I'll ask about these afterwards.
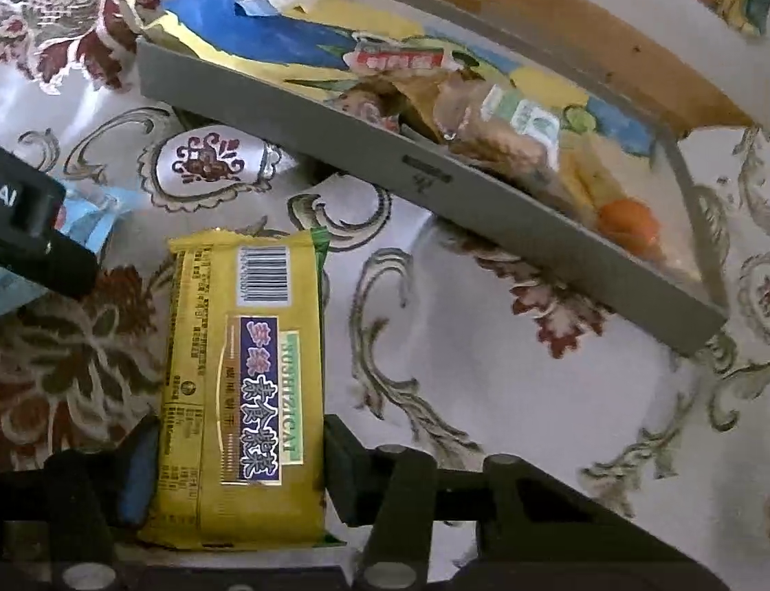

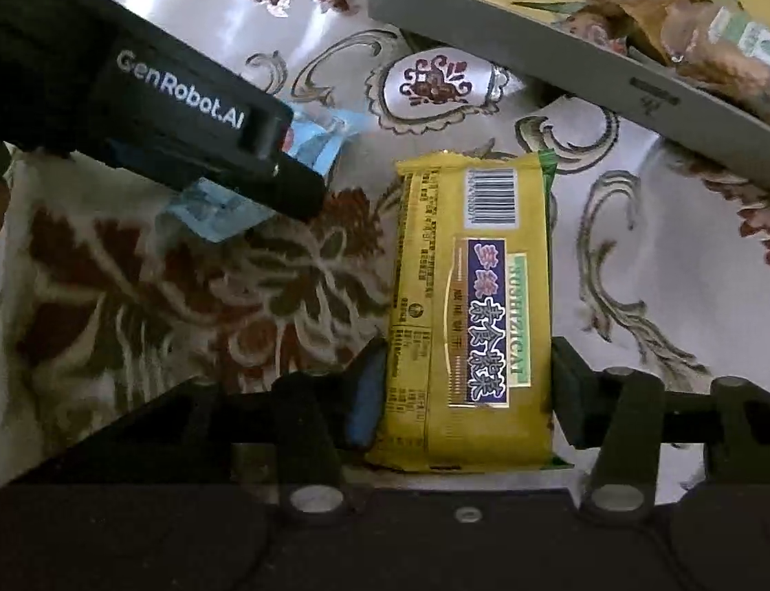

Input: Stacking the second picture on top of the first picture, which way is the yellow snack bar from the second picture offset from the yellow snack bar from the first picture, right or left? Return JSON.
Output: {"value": "right"}
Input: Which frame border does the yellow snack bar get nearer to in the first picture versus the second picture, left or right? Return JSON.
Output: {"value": "left"}
